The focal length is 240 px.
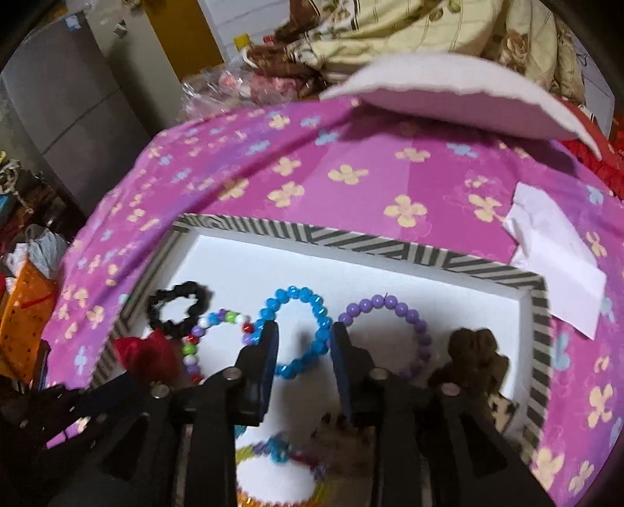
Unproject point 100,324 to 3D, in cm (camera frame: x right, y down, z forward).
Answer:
(-26.9, 7.8, 22.9)

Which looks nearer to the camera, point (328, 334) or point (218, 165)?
point (328, 334)

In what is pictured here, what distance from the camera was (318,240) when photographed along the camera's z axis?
0.584 feet

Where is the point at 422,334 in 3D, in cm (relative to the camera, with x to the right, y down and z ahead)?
(8.1, 4.5, 14.1)

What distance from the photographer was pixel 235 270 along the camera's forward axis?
0.212 metres

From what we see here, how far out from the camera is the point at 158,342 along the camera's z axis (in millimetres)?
160

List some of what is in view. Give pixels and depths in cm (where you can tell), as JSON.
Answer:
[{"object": "purple bead bracelet", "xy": [393, 324]}, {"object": "folded white paper", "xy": [553, 257]}, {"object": "black scrunchie", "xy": [178, 308], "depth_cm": 20.7}, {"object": "blue bead bracelet", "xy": [300, 330]}]

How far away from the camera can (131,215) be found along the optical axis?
362 millimetres

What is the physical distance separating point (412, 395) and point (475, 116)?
33.9 centimetres

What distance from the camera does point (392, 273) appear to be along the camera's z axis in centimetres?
17.0

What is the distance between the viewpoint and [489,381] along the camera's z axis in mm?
81

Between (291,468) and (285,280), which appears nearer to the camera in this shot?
(291,468)

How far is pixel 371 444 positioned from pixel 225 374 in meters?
0.079

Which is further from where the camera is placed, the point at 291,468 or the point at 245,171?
the point at 245,171

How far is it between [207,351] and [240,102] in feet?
2.365

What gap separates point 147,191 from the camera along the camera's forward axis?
0.396 m

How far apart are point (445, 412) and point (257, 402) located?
62 mm

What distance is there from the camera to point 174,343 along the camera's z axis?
6.71 inches
